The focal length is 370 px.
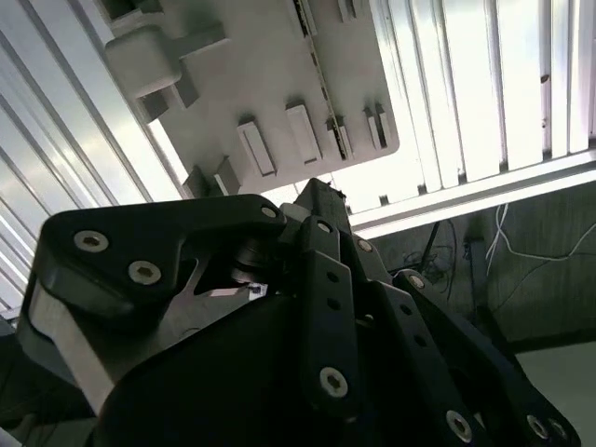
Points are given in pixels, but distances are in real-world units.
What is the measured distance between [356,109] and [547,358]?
6.056 feet

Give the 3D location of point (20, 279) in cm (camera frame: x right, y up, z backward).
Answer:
(-35.6, -7.6, -46.9)

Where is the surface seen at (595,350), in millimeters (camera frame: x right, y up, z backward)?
(1320, -574, -1611)

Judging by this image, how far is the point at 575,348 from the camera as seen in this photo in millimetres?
1638

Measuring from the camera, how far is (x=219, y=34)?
0.945 ft

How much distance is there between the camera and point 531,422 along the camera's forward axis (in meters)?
0.081

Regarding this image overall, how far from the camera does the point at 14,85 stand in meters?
0.340

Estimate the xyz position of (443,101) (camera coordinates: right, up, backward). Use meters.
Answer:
(0.133, 0.108, -0.332)

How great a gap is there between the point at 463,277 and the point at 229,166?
1.374m

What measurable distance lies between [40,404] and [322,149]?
2231 millimetres

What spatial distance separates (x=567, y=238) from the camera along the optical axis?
1383mm

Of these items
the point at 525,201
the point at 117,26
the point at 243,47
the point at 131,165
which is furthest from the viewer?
the point at 525,201

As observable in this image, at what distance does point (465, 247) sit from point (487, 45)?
1231 millimetres

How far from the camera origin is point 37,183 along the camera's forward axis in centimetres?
39.5

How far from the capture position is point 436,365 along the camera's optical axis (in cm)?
8.1

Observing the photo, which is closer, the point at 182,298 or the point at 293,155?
the point at 182,298

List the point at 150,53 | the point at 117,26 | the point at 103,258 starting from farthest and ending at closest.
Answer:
1. the point at 117,26
2. the point at 150,53
3. the point at 103,258

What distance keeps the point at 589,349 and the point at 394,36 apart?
76.17 inches

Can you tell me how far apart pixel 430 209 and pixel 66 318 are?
14.63 inches

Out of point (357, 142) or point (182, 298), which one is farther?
point (357, 142)

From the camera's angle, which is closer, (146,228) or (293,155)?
(146,228)

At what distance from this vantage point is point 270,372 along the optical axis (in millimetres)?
71

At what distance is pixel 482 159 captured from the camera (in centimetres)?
35.9
